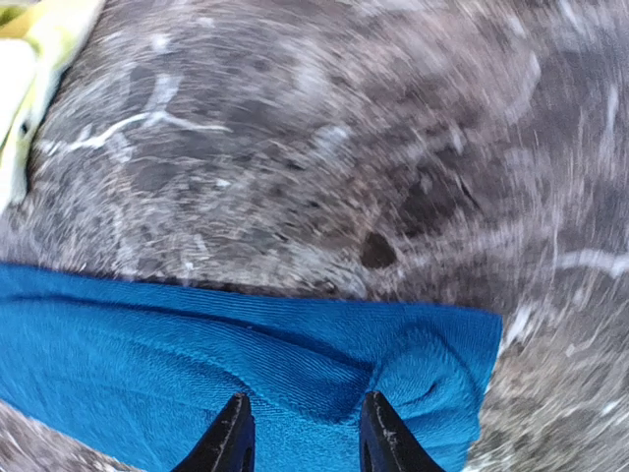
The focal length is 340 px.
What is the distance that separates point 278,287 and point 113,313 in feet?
0.312

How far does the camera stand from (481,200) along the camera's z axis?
0.135 meters

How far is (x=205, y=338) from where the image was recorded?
0.487ft

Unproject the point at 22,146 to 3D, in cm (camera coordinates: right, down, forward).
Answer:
(-19.6, -6.3, 17.0)

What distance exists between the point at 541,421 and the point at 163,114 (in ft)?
0.861

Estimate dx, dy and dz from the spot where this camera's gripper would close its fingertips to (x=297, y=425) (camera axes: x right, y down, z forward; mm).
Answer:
(-5, 43, 59)

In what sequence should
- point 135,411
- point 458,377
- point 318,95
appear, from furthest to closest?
point 135,411
point 318,95
point 458,377

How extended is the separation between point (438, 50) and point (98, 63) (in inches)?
8.07

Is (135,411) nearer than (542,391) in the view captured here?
No

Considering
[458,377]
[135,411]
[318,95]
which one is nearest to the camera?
[458,377]

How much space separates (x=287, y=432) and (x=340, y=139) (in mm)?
147

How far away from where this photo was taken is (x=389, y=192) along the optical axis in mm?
143

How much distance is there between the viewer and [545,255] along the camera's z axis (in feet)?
0.425

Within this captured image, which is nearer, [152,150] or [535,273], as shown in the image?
[535,273]

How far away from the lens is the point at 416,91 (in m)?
0.139

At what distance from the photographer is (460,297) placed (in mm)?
139

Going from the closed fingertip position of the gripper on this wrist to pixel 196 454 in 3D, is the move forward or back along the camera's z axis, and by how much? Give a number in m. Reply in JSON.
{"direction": "back", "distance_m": 0.033}

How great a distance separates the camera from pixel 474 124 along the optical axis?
13.5 centimetres

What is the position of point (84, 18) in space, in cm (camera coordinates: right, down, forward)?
(-15.1, -14.9, 16.1)

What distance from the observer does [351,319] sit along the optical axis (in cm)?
14.3

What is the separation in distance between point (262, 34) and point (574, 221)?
18.1 cm

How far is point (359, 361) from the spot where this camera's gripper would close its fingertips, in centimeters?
5.1

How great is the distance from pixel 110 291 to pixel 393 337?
5.95 inches

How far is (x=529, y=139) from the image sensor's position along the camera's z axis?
129 mm

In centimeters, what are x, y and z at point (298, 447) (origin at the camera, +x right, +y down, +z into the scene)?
(-0.4, 11.1, 15.3)

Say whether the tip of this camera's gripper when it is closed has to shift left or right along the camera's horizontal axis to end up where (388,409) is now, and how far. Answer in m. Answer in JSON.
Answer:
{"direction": "right", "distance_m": 0.021}

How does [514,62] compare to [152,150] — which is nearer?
[514,62]
